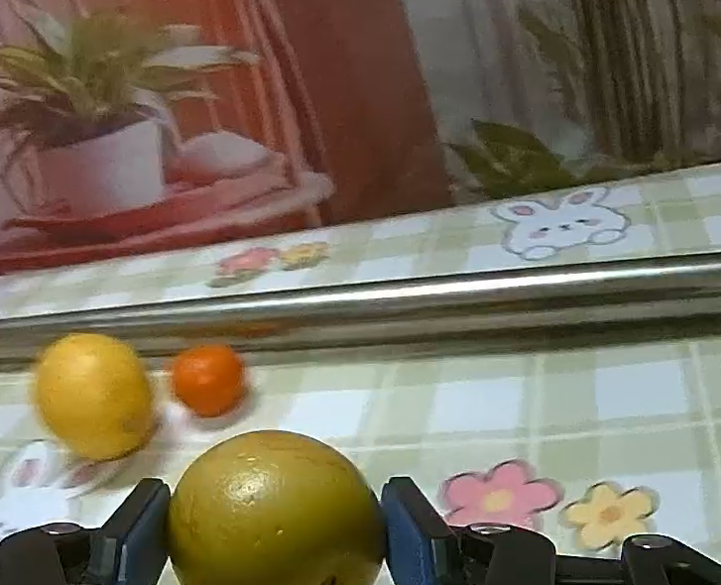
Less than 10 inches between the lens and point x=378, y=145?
No
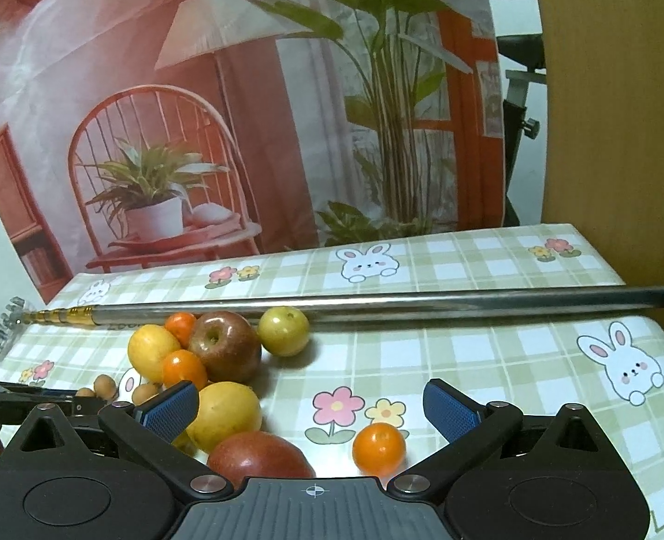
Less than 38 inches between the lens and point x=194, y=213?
Yes
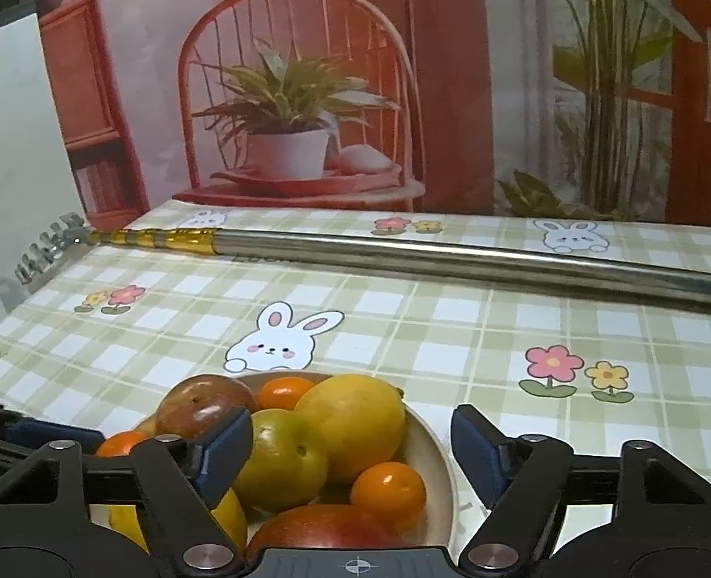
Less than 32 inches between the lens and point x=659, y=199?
Yes
